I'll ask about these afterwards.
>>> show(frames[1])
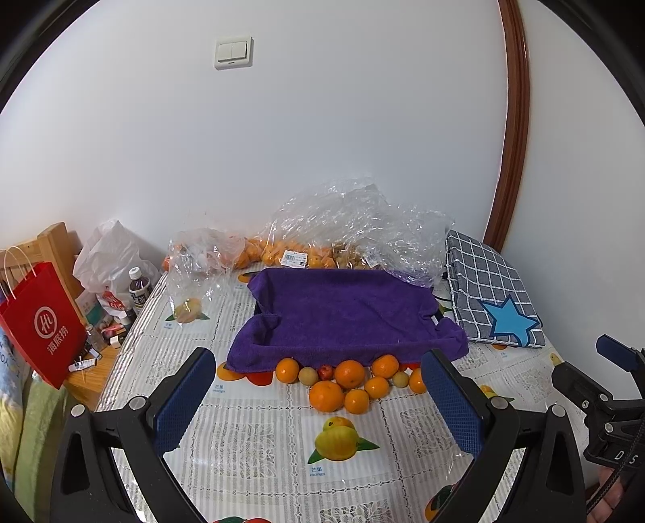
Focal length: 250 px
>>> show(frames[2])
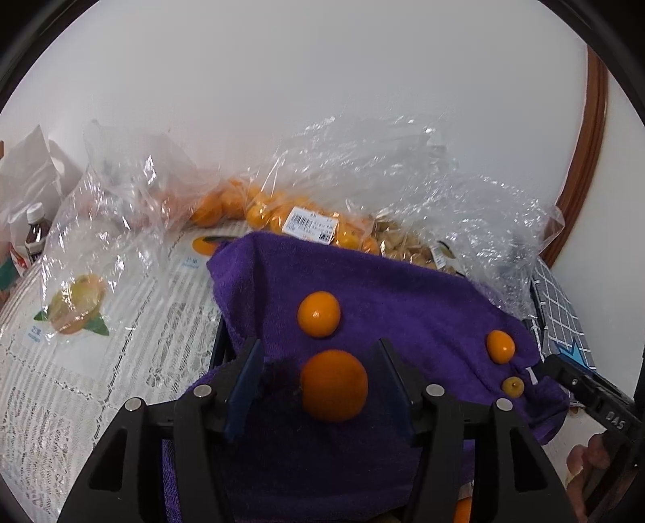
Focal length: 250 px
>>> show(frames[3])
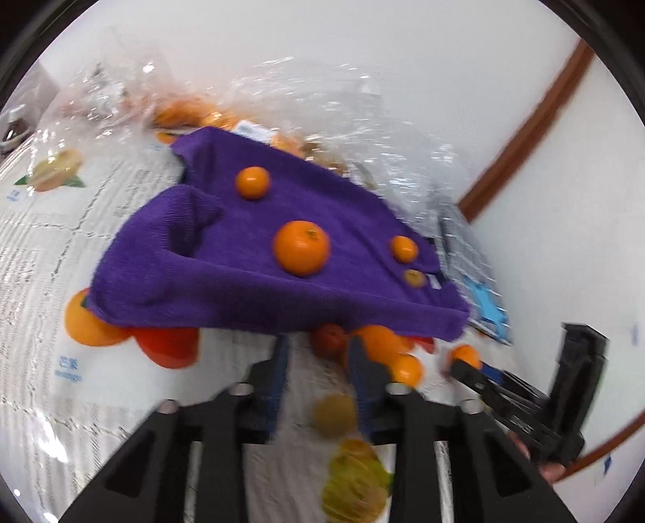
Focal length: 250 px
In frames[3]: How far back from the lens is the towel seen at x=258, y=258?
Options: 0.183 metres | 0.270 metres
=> 0.183 metres
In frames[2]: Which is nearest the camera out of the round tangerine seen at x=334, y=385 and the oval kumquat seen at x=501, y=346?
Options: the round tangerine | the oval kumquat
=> the round tangerine
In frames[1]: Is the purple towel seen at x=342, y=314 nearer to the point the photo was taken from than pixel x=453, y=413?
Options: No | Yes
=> No
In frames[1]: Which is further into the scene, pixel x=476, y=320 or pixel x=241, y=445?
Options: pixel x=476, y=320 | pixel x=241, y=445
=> pixel x=476, y=320
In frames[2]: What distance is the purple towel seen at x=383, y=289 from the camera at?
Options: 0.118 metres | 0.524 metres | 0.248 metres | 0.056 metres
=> 0.248 metres
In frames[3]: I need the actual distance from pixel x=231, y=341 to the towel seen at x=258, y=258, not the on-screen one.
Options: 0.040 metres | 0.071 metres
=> 0.071 metres
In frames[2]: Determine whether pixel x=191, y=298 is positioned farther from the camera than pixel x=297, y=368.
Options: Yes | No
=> Yes
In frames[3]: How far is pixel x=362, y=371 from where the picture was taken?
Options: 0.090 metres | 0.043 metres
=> 0.090 metres
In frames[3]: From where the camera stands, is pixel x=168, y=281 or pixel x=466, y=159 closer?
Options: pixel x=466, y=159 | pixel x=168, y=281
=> pixel x=168, y=281
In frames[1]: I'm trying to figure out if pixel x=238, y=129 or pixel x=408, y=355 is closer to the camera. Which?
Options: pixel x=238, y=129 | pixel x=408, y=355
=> pixel x=408, y=355
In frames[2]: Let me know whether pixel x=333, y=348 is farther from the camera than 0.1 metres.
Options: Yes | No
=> Yes
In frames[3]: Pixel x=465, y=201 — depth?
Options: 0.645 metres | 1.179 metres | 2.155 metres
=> 0.645 metres
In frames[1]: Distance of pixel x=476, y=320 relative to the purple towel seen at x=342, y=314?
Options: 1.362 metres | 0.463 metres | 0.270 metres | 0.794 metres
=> 0.270 metres
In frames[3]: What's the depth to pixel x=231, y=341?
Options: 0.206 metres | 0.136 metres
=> 0.136 metres
